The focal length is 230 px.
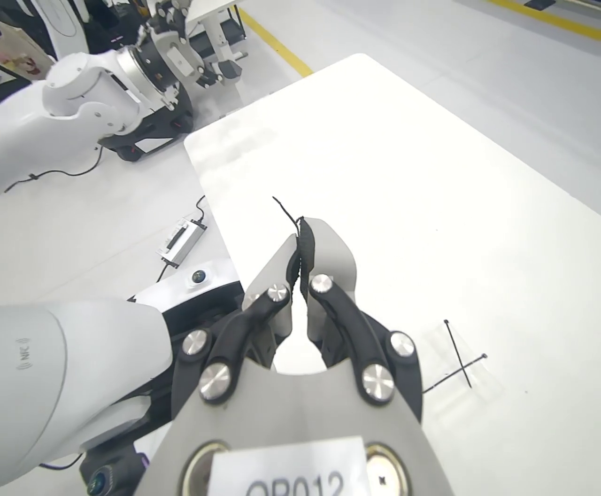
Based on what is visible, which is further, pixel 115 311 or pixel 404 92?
pixel 404 92

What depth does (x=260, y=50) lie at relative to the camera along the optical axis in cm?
194.9

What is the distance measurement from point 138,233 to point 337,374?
1.690 metres

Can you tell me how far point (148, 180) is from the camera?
59.64 inches

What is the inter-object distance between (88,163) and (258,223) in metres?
2.172

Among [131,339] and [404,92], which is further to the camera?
[404,92]

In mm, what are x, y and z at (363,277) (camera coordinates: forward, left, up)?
(368, -104, -70)

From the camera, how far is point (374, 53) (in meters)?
1.665

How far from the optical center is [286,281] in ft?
0.306

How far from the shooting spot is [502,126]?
4.017ft

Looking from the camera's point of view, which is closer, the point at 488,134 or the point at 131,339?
the point at 131,339

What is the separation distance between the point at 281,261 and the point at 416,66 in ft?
6.757

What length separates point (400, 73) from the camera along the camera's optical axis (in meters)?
1.528

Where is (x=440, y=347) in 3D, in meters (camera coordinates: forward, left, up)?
(0.313, -0.203, -0.163)

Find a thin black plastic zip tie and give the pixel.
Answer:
(284, 206)

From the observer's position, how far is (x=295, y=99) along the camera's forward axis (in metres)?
0.579

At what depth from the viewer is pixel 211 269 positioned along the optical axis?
784 mm

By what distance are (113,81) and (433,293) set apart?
0.619m
